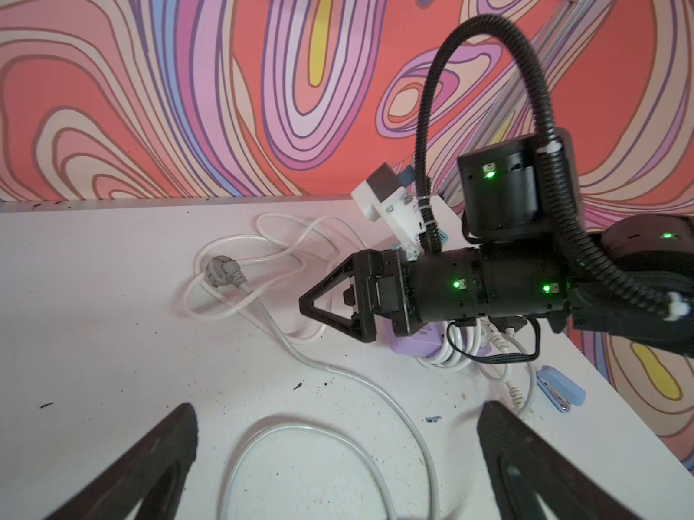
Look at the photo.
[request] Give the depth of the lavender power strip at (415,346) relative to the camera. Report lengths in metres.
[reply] 0.35 m.
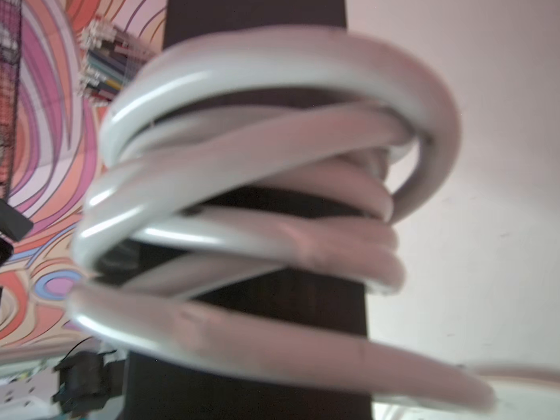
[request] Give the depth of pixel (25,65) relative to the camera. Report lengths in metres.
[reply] 0.44 m.
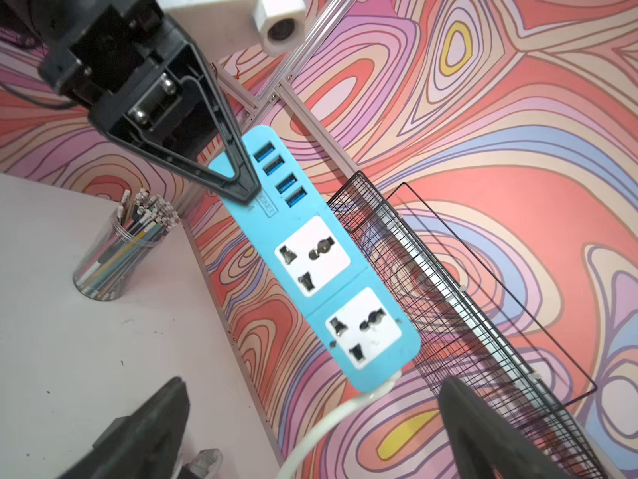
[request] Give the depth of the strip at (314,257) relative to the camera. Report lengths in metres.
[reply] 0.16 m.
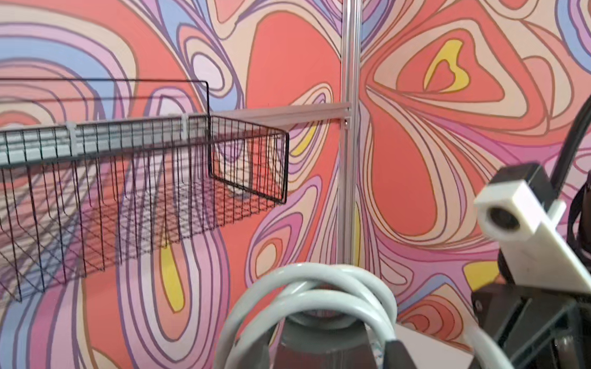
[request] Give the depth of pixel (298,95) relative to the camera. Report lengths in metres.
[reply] 0.72 m.
